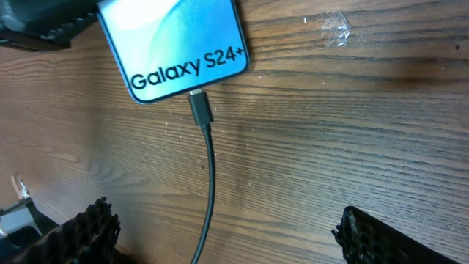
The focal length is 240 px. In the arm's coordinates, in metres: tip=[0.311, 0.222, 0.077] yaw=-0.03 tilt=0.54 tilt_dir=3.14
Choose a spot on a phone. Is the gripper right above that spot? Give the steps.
Phone: at (176, 37)
Where the gripper would land: (297, 136)
Gap right in the picture ≈ -0.069 m
Gap up in the picture ≈ 0.062 m
Picture right, in the arm's axes = (cos(yaw), sin(yaw)) = (cos(-0.03), sin(-0.03)) = (1.000, -0.030)
Picture up, in the arm's axes = (-sin(yaw), cos(yaw)) = (0.030, 1.000)
Move = gap right * picture right + gap up * picture up = -0.069 * (1.000, -0.030) + 0.062 * (0.030, 1.000) = (-0.067, 0.064) m
Target = tip + move = (0.311, 0.222) + (-0.067, 0.064) = (0.244, 0.286) m
Length of the move = sqrt((-0.067)^2 + 0.064^2) = 0.093 m
Lined up (within 0.02 m)? 0.093 >= 0.02, so no
